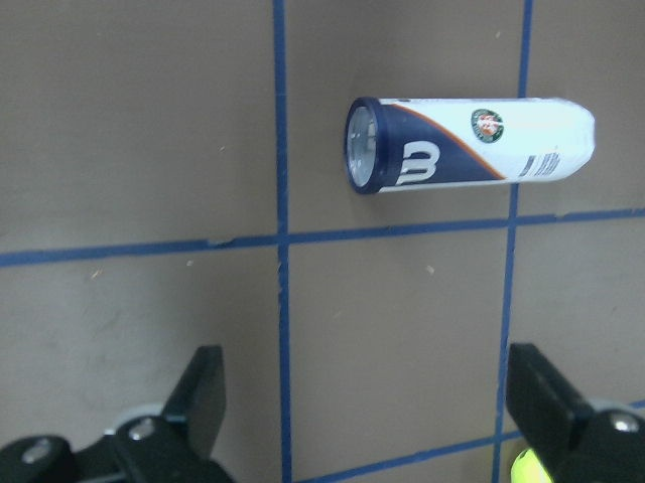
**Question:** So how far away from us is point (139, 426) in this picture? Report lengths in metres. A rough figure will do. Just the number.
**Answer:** 0.10

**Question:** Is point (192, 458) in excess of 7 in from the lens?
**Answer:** no

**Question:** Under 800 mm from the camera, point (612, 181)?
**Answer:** yes

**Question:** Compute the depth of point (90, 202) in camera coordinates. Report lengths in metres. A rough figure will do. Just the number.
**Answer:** 0.37

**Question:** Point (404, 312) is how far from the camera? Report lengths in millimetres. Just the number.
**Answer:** 471

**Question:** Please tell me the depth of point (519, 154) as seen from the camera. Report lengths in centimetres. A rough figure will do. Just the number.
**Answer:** 39

